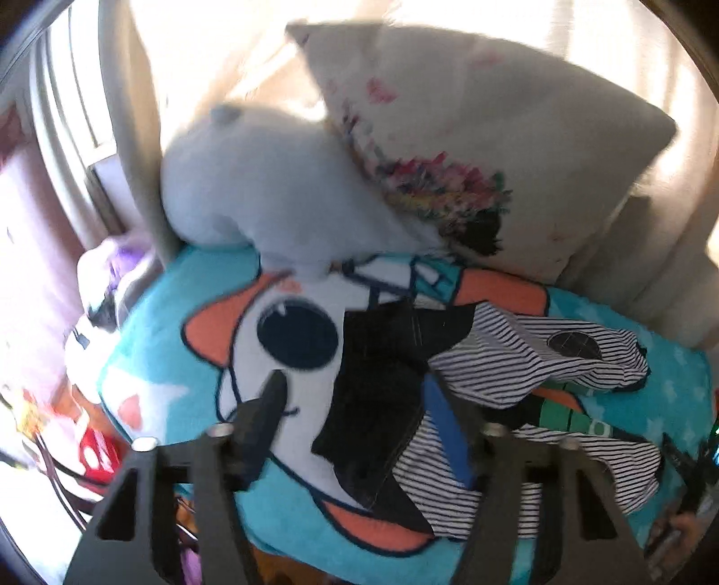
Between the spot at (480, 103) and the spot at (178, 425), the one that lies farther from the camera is the spot at (178, 425).
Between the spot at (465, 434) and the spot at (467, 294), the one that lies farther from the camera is the spot at (467, 294).
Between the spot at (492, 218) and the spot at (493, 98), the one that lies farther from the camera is the spot at (492, 218).
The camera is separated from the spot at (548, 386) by 25.7cm.
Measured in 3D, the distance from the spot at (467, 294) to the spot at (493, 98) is 24.0cm.
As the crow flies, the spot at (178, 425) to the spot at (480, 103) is 43.0cm.
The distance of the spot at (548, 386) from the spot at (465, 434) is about 27.4cm.
